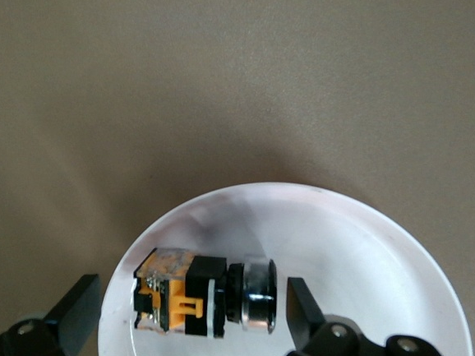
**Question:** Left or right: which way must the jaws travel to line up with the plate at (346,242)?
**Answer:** Right.

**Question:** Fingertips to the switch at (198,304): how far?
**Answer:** 0.9 in.

